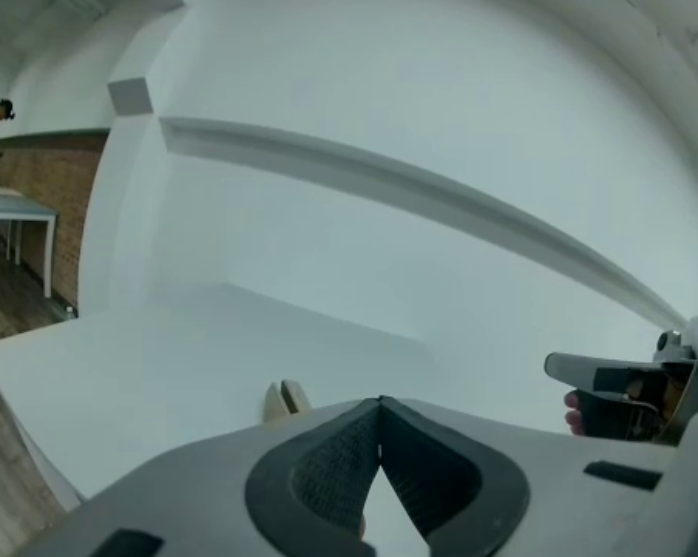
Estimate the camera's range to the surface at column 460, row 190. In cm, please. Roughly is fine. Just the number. 94
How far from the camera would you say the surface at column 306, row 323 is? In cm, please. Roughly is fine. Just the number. 94
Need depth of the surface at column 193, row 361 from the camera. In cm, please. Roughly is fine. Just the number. 47
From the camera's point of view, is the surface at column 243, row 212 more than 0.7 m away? Yes.
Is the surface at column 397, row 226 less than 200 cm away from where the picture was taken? Yes.
